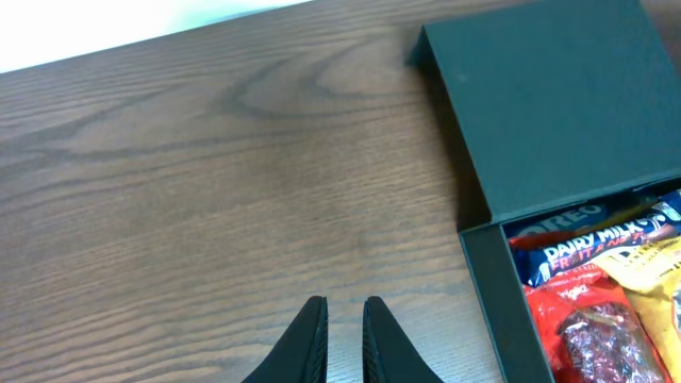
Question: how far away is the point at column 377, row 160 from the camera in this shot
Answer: The point at column 377, row 160 sits about 35.6 cm away.

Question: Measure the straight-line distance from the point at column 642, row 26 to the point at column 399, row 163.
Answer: approx 24.4 cm

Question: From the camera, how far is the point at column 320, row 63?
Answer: Around 37.7 cm.

